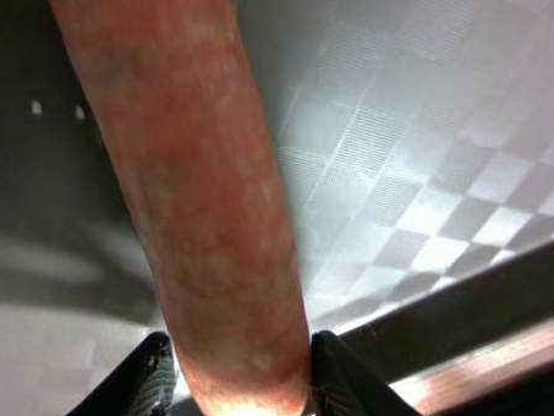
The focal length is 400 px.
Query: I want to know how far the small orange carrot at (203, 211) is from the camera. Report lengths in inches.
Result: 2.6in
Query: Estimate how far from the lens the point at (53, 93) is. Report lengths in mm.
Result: 61mm
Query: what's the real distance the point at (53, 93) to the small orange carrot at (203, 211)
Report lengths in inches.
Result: 1.2in
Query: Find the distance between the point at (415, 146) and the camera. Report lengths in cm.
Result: 8.6cm
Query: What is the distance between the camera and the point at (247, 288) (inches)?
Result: 2.9in
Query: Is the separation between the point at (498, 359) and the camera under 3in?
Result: no
